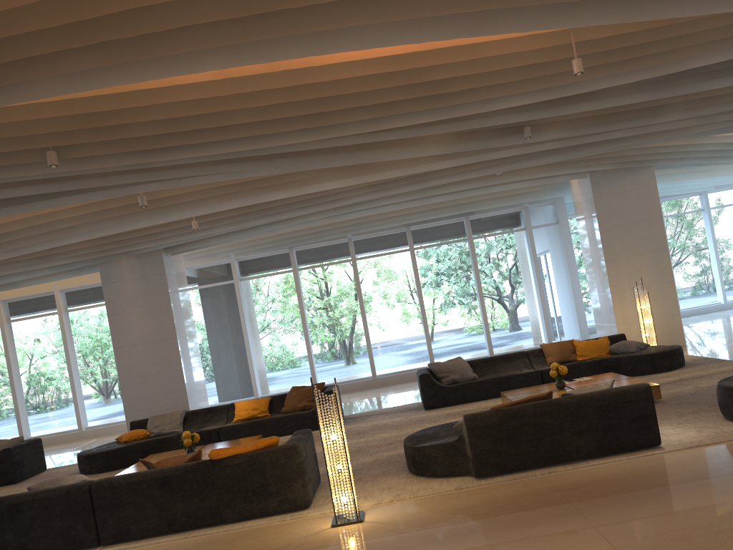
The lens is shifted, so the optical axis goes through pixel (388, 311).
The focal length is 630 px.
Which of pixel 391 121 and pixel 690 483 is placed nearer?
pixel 690 483

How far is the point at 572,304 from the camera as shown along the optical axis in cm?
1483

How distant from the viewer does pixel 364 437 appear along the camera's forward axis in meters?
8.57

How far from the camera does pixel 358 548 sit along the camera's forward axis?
14.7 ft

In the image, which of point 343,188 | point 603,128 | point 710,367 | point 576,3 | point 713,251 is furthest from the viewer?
point 713,251

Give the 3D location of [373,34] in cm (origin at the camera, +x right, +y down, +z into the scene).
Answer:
(-11, -201, 461)

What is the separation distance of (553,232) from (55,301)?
11781 mm

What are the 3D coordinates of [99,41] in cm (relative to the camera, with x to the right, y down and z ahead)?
(-189, -177, 415)

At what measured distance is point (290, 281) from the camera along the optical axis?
14.9 meters

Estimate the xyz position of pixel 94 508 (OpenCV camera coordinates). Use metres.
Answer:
(-2.60, 1.74, 5.60)

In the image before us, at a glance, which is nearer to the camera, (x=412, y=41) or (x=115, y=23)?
(x=115, y=23)

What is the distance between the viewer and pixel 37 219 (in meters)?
9.12

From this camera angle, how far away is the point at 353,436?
8.77 m

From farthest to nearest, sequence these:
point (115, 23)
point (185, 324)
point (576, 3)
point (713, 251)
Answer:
1. point (713, 251)
2. point (185, 324)
3. point (576, 3)
4. point (115, 23)

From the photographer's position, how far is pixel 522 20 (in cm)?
480

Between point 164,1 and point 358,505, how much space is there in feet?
12.9

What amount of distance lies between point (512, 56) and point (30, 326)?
1324 cm

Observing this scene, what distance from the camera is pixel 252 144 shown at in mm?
6517

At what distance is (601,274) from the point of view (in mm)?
12490

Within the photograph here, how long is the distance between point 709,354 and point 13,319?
48.3 ft

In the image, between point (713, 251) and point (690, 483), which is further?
point (713, 251)

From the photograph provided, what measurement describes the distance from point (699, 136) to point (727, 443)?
6521 mm

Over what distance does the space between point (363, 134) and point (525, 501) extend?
4.23 metres
